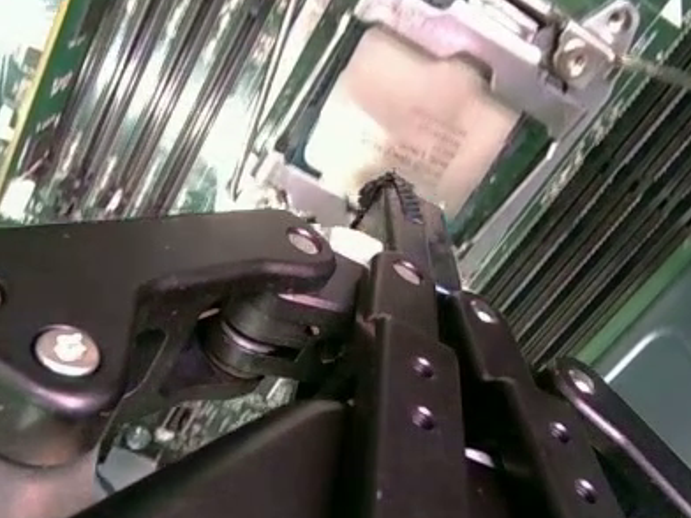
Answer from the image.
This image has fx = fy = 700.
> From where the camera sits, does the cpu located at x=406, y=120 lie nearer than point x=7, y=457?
No.
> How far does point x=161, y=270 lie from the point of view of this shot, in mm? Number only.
93
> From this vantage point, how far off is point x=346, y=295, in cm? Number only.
12.0
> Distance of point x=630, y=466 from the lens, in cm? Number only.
10.8
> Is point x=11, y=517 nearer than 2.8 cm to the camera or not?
No.
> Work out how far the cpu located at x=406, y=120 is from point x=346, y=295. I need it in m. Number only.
0.066
